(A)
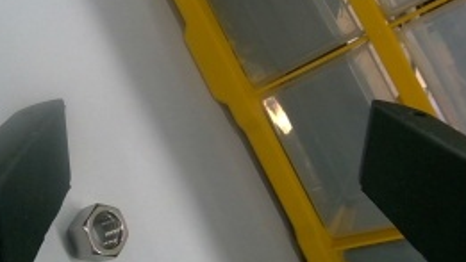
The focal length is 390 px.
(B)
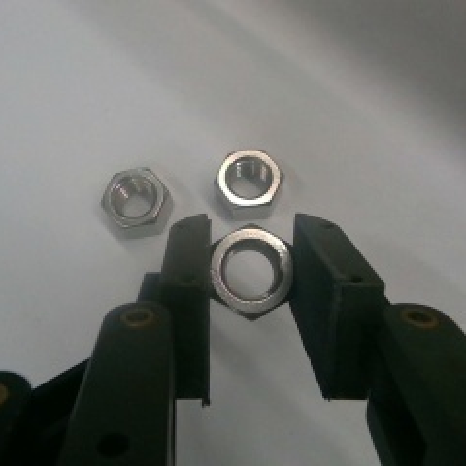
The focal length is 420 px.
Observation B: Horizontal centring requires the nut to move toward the right.
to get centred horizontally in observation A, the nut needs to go right.
